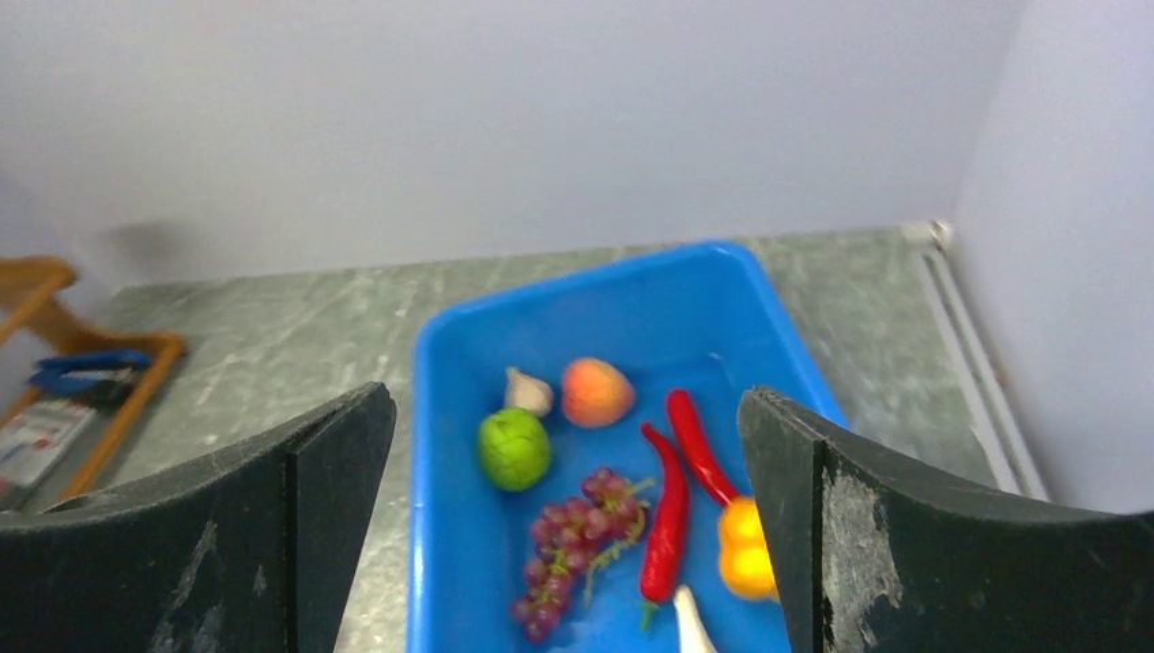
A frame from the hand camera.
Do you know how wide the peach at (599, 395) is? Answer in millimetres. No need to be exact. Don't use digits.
sixty-five millimetres
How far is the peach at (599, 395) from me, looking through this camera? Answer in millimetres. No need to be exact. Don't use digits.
five hundred thirty-three millimetres
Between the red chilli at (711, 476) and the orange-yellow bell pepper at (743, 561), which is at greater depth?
the red chilli
